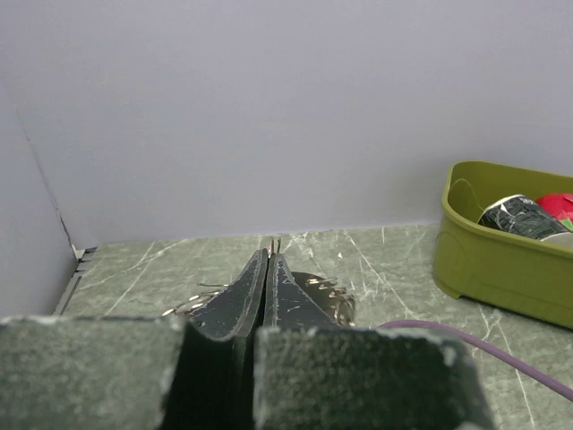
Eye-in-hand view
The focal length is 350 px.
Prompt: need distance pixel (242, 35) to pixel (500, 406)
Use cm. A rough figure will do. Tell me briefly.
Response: Somewhere around 66cm.

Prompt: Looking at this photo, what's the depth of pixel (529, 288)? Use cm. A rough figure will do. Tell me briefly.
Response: 54cm, roughly.

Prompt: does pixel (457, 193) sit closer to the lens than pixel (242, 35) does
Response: No.

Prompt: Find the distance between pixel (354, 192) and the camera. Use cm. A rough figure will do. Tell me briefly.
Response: Maybe 76cm.

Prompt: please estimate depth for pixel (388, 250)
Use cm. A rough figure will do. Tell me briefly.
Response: 74cm or so.

